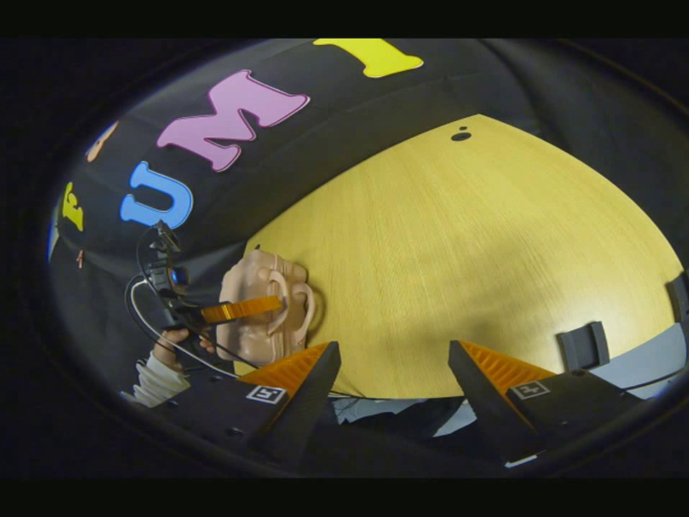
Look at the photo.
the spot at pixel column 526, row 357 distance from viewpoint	17.0 cm.
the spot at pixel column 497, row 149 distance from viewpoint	31.6 cm.
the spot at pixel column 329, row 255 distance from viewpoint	51.6 cm.
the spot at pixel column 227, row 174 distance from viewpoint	57.6 cm.
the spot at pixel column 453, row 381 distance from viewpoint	22.4 cm.
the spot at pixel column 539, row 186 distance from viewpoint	23.2 cm.
